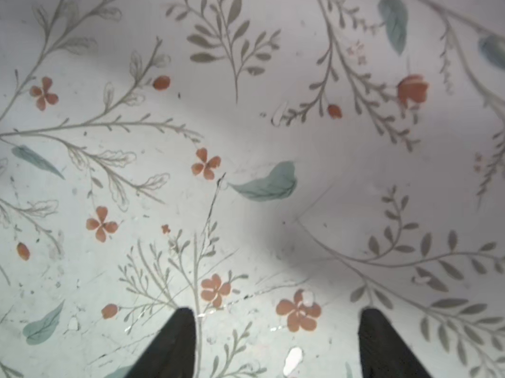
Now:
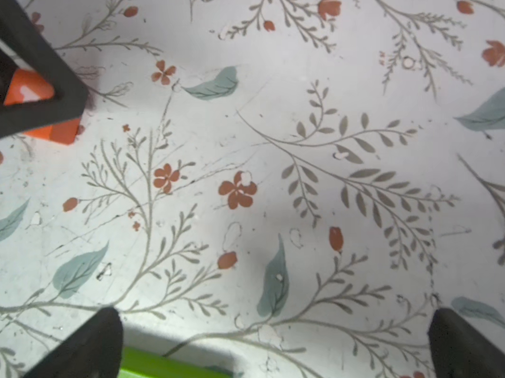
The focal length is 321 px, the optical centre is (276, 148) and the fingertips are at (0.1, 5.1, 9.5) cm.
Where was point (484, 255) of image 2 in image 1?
out of view
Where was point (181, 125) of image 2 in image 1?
[229, 230]
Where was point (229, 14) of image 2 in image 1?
[284, 92]
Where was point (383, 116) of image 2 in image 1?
[476, 236]
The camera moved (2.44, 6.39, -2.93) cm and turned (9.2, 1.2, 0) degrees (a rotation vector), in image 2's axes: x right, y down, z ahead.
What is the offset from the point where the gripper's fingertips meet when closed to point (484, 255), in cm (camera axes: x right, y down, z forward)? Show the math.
In image 1: out of view, so can't triangulate
Estimated depth ≈ 13.2 cm
Right of the camera ≈ 8.6 cm
Down from the camera ≈ 4.1 cm
From the fingertips = (right, down, depth) - fingertips = (8.6, 4.1, 13.2) - (0.1, 5.1, 9.5) = (8.5, -1.0, 3.7) cm
If I closed now, would that point be between the fingertips? no
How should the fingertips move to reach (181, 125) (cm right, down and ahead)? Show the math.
In image 1: (229, 230)
Lens distortion: small
Without the rotation = (229, 230) rotated by (-9.2, -1.2, 0) degrees = (219, 288)
Parallax in y = 288 - 125 = 163 px
Pixels from centre = 288 - 148 = 140 px
Depth = (focal length × move down - pixels from centre × move ahead) / parallax = (321 × 6.39 - 140 × (-2.93)) / 163 = (2051.19 - (-410.2)) / 163 = 2461.39 / 163 = 15.1 cm
Right of the camera = (x - centre x) × depth / focal length = (181 - 276) × 15.1 / 321 = -4.5 cm
Down from the camera = (y - centre y) × depth / focal length = (125 - 148) × 15.1 / 321 = -1.1 cm
From the fingertips = (right, down, depth) - fingertips = (-4.5, -1.1, 15.1) - (0.1, 5.1, 9.5) = (-4.6, -6.2, 5.6) cm
If I closed now, would that point be between the fingertips? no
